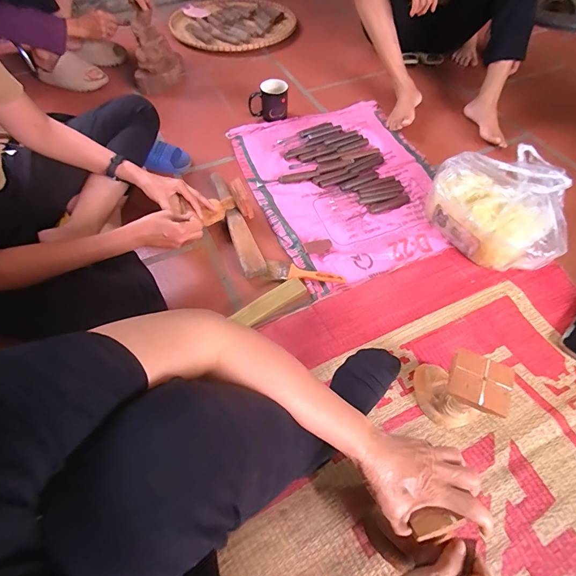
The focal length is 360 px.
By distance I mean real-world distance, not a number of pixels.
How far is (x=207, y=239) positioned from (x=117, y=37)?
0.926 meters

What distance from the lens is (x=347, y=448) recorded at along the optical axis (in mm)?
386

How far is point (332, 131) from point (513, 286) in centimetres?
63.5

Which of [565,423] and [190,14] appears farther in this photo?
[190,14]

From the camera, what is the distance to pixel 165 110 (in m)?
1.113

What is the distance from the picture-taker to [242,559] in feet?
1.716

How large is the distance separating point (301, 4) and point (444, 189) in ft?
4.272

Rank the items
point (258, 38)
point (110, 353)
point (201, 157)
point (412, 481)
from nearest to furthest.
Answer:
1. point (110, 353)
2. point (412, 481)
3. point (201, 157)
4. point (258, 38)

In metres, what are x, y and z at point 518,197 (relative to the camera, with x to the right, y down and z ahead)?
(0.477, -0.187, 0.727)

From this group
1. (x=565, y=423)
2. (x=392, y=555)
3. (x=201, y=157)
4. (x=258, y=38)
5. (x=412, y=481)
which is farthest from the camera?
(x=258, y=38)

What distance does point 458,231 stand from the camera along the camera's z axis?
2.517ft

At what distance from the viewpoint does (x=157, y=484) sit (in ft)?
0.696

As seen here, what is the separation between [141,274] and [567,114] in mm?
1334

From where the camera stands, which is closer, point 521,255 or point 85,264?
point 85,264

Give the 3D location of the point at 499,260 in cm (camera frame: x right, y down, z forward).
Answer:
(44.3, -5.9, 74.3)

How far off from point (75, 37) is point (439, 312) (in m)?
1.337

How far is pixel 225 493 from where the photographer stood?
0.798 feet

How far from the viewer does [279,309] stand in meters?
0.733

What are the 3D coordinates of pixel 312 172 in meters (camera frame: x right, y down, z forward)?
(0.067, -0.310, 0.945)

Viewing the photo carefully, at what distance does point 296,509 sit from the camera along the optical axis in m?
0.556

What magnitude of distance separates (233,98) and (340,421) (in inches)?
44.99

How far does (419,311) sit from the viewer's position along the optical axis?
727 millimetres

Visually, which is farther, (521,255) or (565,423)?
(521,255)
